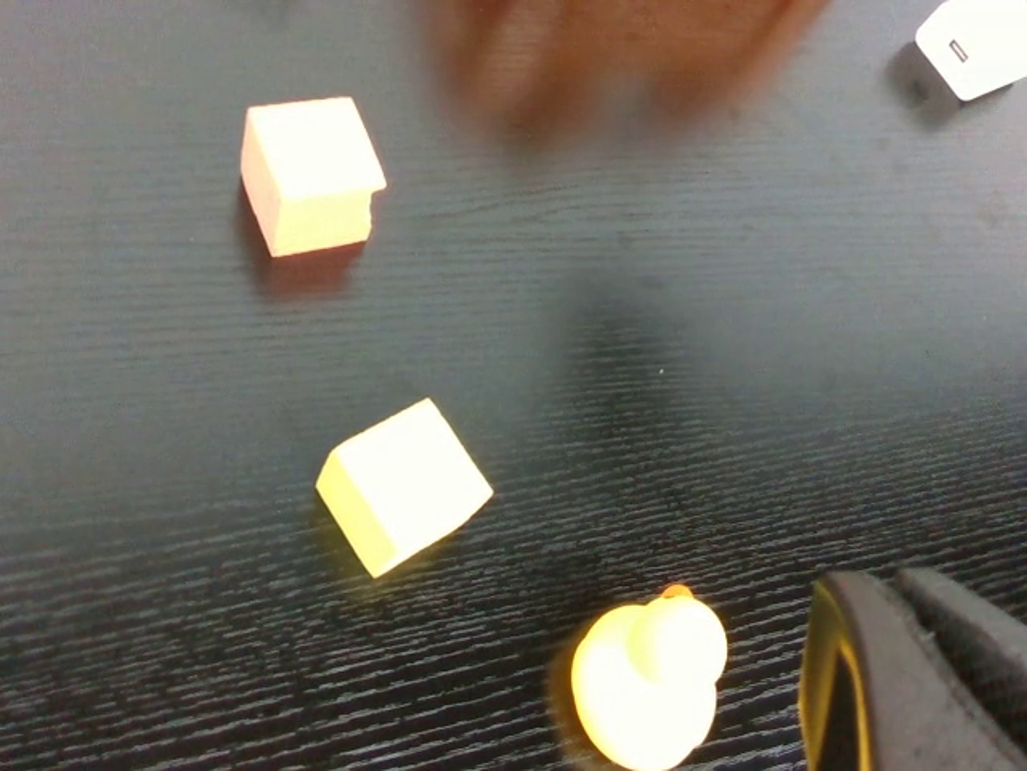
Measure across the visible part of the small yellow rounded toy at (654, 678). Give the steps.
True span ~ 4.5 cm
Endpoints: (573, 661), (715, 692)
Span in pixels = sqrt((715 - 573)**2 + (692 - 661)**2) = 145 px
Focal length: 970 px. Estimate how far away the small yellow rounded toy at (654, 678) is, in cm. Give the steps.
Distance from the camera = focal length * true span / span in pixels = 970 * 4.5 / 145 = 30.1 cm
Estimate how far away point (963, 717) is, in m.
0.079
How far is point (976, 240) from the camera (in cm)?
47.9
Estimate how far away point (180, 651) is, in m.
0.290
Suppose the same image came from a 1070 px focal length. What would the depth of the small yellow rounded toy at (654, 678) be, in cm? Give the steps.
Distance from the camera = focal length * true span / span in pixels = 1070 * 4.5 / 145 = 33.2 cm
